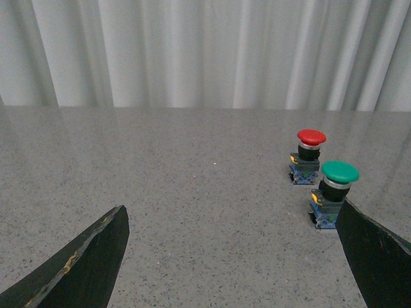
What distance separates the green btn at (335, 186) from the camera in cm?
~27.3 centimeters.
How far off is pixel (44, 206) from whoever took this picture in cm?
~33.2 centimeters.
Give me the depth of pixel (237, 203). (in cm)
~34.2 centimeters.
